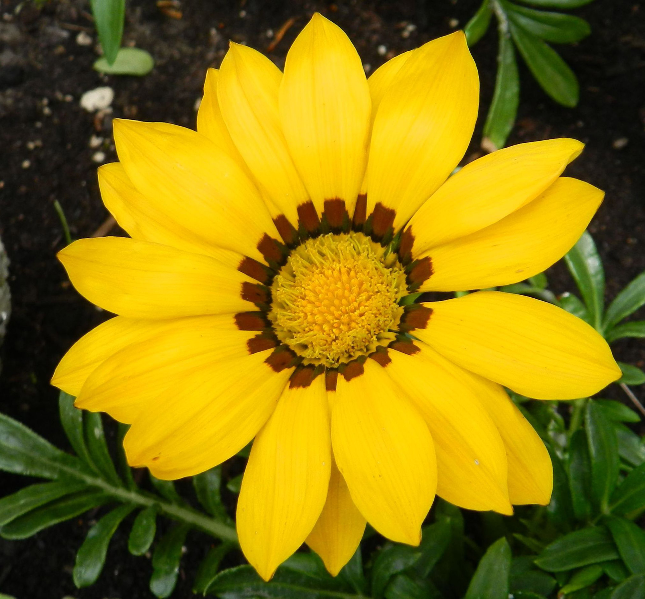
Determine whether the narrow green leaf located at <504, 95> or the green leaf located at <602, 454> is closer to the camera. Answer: The green leaf is closer to the camera.
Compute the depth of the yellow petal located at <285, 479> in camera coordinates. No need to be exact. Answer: I'd estimate 0.13 m.
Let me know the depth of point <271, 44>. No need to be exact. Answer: 0.22 m from the camera.
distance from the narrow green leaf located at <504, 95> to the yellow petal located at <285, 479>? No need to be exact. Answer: It comes to 0.10 m.
